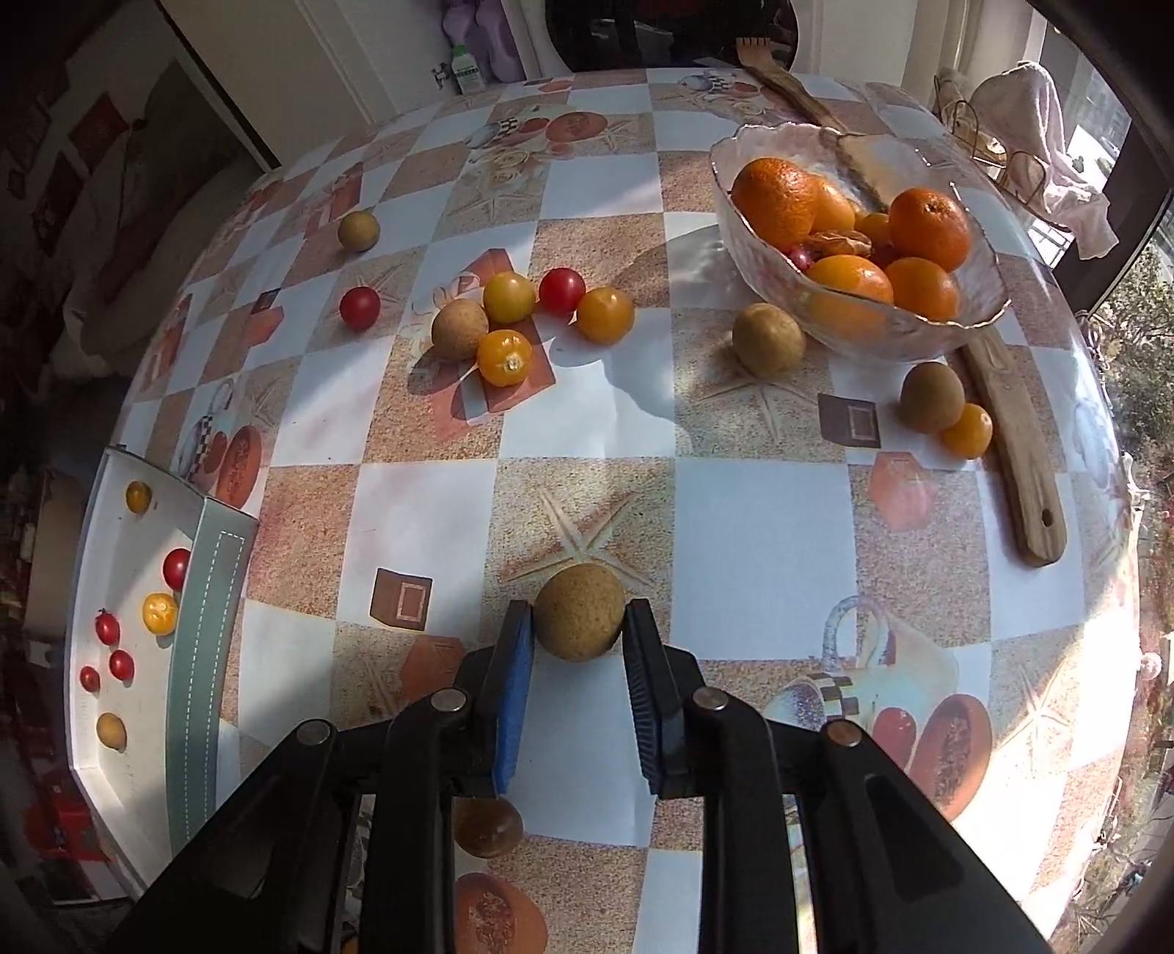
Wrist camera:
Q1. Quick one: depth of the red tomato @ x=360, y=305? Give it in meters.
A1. 0.188 m or so.

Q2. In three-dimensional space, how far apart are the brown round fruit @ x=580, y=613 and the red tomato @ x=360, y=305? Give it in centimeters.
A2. Roughly 18.1 cm.

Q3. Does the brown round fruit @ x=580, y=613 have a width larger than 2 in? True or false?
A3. false

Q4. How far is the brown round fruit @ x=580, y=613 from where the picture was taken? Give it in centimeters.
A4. That's 11.0 cm.

